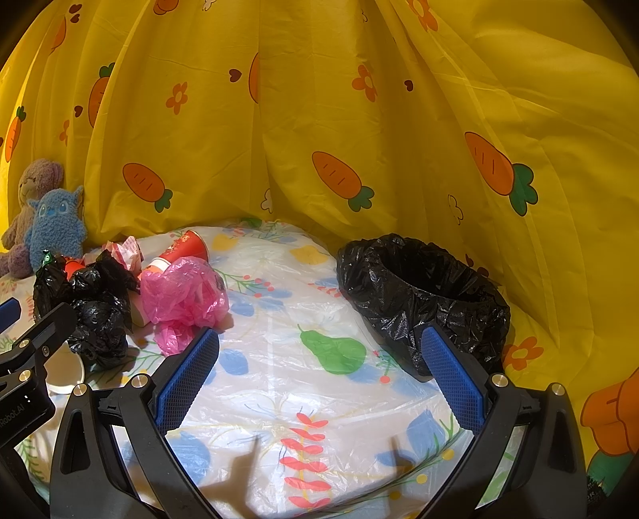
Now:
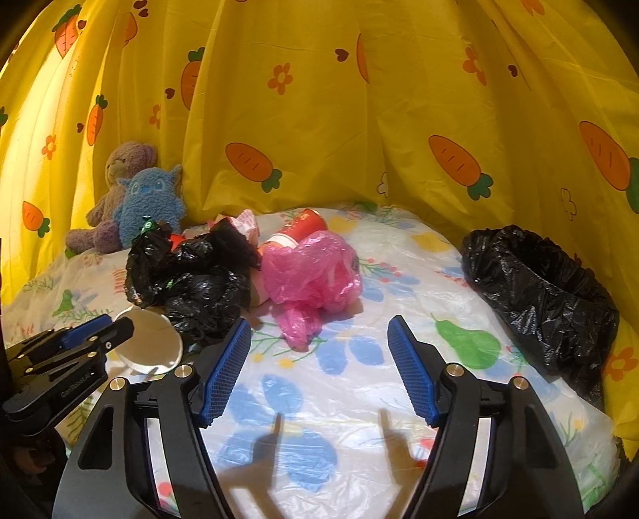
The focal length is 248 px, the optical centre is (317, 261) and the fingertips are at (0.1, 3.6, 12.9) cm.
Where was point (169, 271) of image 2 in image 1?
[67, 299]
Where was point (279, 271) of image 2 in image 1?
[152, 295]
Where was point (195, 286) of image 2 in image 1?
[86, 312]
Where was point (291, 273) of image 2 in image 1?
[160, 297]
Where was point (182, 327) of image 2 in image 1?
[77, 348]
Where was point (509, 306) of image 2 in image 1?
[380, 313]
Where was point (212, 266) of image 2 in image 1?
[101, 292]
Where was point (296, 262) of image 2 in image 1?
[163, 287]
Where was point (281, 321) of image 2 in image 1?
[158, 340]
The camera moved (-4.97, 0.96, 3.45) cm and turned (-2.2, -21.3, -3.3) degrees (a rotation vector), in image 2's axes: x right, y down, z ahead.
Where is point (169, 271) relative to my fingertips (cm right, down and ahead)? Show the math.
In image 1: (67, 299)
Lens distortion: too large to triangulate
Depth by eye ≈ 20.3 cm
Right of the camera ≈ -13.9 cm
Down from the camera ≈ 0.9 cm
From the fingertips = (right, down, depth) - fingertips = (-13.9, 0.9, 20.3) - (0.1, 3.6, 12.9) = (-14.0, -2.7, 7.4) cm
Between the fingers? no
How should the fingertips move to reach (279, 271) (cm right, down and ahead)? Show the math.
In image 1: (152, 295)
Lens distortion: too large to triangulate
Depth by eye ≈ 24.0 cm
Right of the camera = (x - centre x) * depth / focal length = (279 - 317) * 24.0 / 248 = -3.7 cm
Down from the camera = (y - centre y) * depth / focal length = (271 - 261) * 24.0 / 248 = 1.0 cm
From the fingertips = (right, down, depth) - fingertips = (-3.7, 1.0, 24.0) - (0.1, 3.6, 12.9) = (-3.8, -2.6, 11.1) cm
Between the fingers? no
